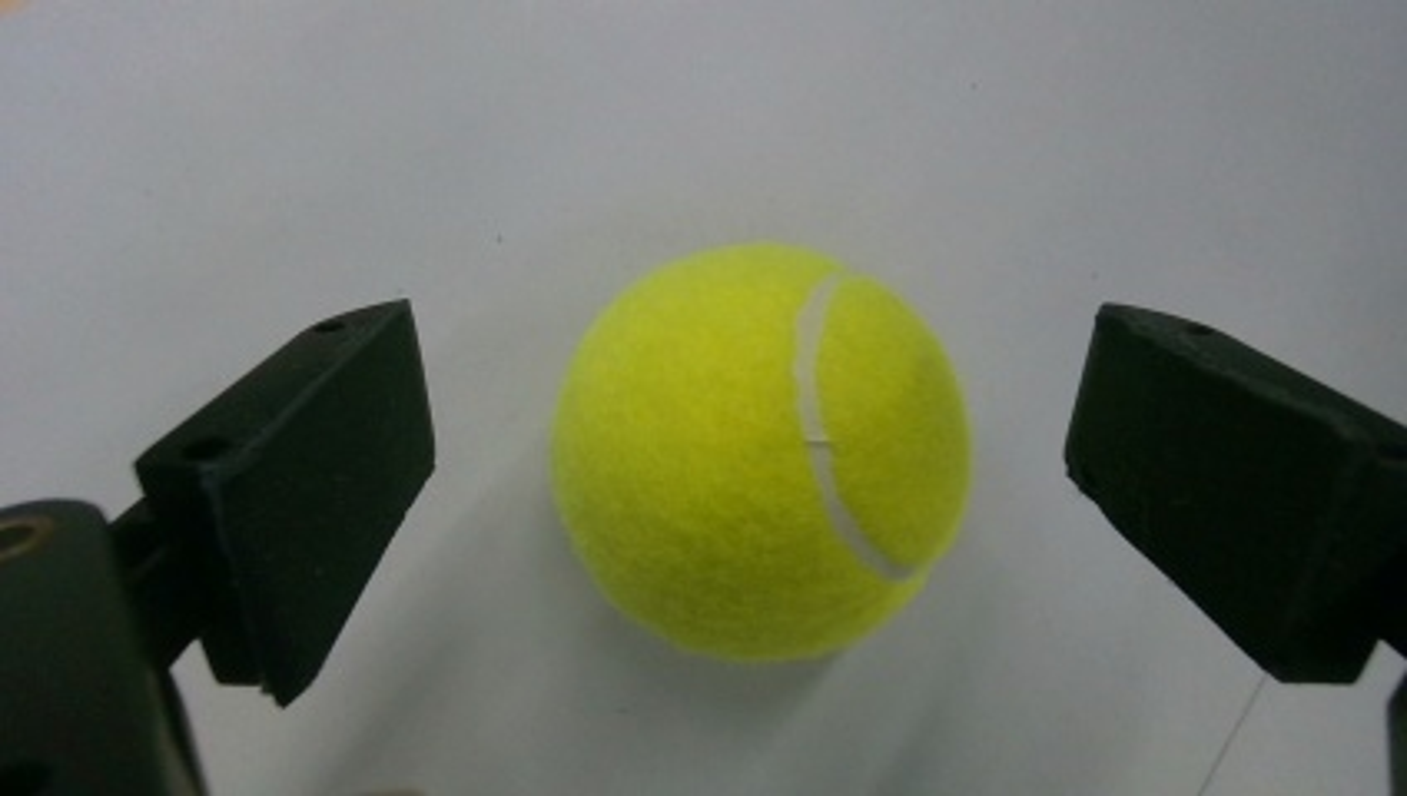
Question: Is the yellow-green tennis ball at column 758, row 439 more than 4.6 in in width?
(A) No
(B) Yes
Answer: A

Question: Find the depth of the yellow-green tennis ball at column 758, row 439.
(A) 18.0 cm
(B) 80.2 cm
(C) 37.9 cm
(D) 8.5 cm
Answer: D

